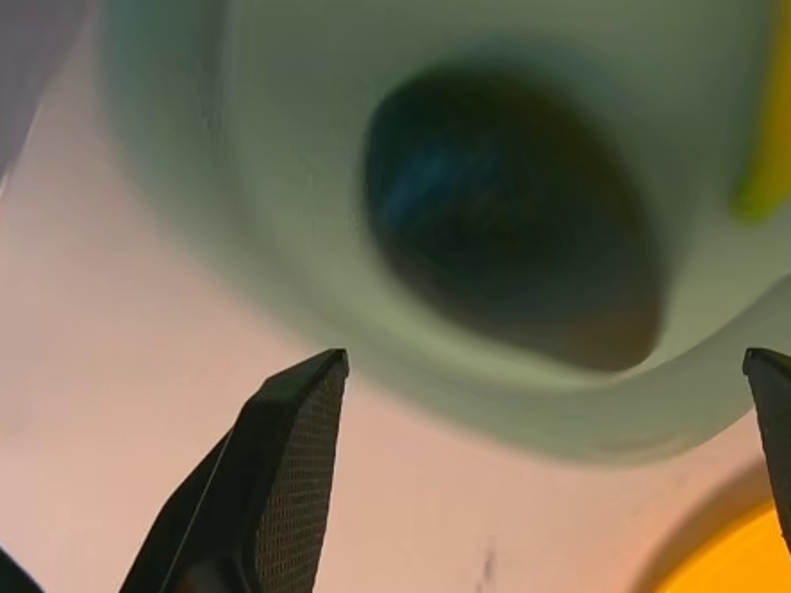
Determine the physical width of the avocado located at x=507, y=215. 9.4 cm
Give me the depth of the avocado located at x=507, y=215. 20.9 cm
